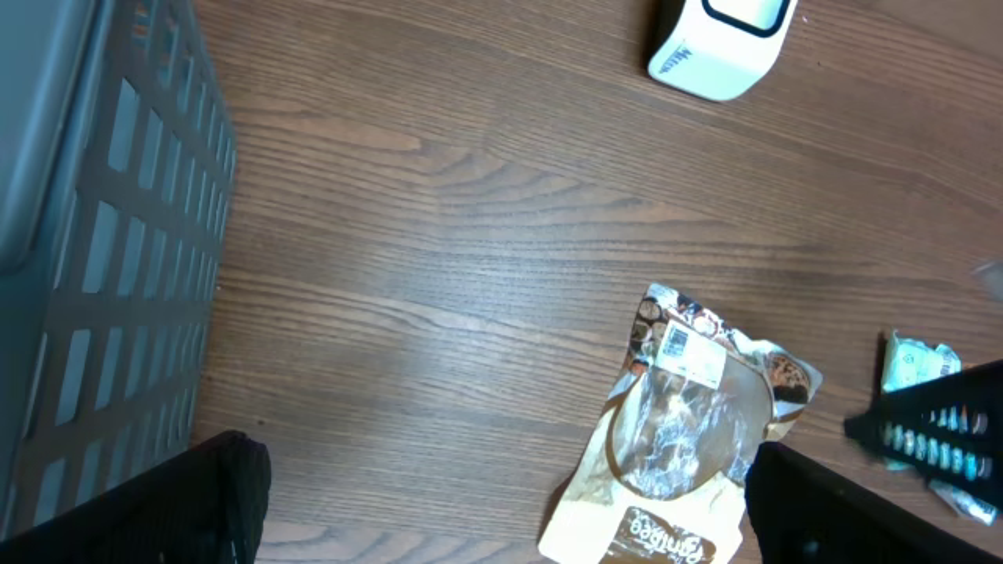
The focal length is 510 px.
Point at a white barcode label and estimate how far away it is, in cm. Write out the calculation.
Location: (691, 357)
Opposite edges: (685, 376), (701, 335)
Apparent size = √((701 − 685)² + (376 − 335)²) = 44 px
Real size ≈ 3.7 cm
Distance = focal length × real size ÷ apparent size = 510 × 3.7 ÷ 44 = 42.9 cm
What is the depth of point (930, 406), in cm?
27.1
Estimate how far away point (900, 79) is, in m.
0.510
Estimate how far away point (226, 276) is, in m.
0.342
